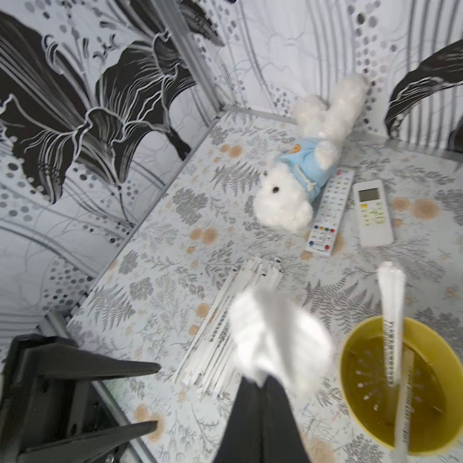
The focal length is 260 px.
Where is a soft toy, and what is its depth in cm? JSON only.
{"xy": [298, 173], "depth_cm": 48.4}
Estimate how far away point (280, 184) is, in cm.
48.1
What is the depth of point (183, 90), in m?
0.75
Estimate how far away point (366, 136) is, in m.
0.59
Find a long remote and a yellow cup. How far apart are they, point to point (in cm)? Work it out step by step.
Long remote: pixel (326, 223), depth: about 50.0 cm
Yellow cup: pixel (443, 432), depth: about 24.7 cm
Difference in the image plane: about 19.9 cm
Depth difference = 50.0 - 24.7 = 25.3 cm
Distance = sqrt(difference in the image plane^2 + depth difference^2) = sqrt(19.9^2 + 25.3^2) = 32.2 cm
